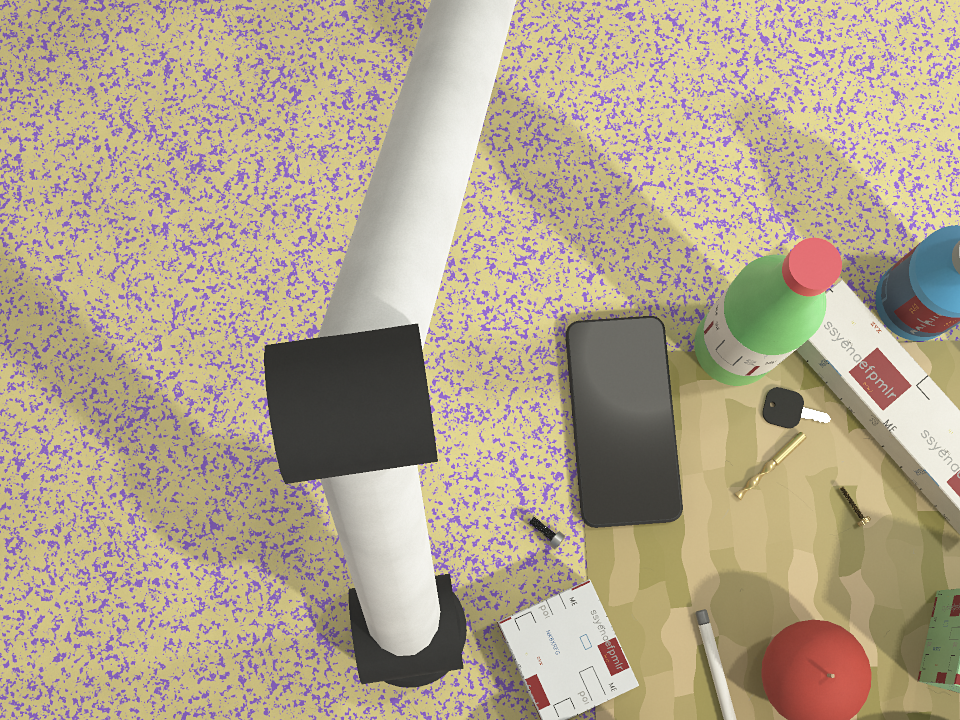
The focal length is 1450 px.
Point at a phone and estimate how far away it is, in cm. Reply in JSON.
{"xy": [623, 422], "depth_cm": 102.1}
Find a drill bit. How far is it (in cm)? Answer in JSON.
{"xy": [773, 463], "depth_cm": 102.1}
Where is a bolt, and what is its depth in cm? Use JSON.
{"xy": [547, 533], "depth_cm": 100.6}
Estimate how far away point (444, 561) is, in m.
1.010
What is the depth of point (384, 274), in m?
0.618
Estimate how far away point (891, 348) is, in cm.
100.5
